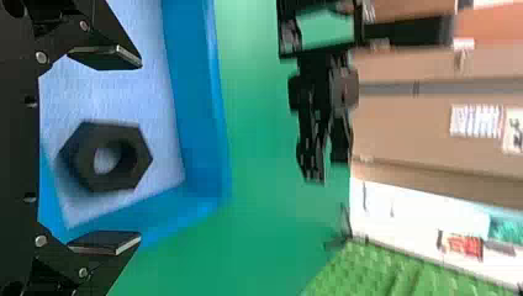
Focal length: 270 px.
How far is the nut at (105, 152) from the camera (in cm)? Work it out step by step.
True size: about 9.0 cm
Edge pixels: (103, 193), (107, 123)
Apparent size = sqrt((107 - 103)^2 + (193 - 123)^2) = 70 px
Depth = focal length * true size / apparent size = 270 * 9.0 / 70 = 34.7 cm
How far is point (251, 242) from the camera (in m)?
0.64
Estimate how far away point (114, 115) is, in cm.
35.9
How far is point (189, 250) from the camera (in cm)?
50.2
